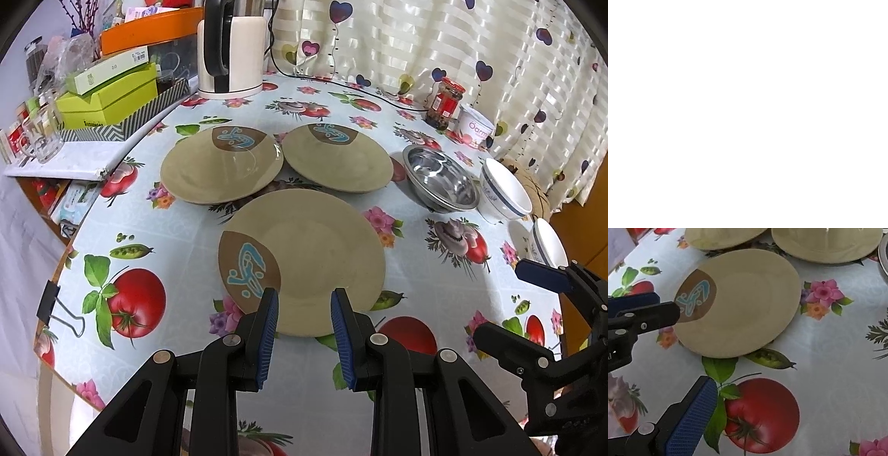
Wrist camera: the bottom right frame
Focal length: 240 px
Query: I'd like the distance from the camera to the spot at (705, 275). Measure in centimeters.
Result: 29.1 cm.
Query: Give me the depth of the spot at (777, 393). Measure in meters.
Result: 0.206 m.
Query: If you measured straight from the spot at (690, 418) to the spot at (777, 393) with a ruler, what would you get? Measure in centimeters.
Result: 12.3 cm.
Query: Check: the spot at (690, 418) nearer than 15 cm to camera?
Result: Yep.
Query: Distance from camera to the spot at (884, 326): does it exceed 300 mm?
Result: Nope.
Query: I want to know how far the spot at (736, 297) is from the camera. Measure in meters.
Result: 0.269 m.
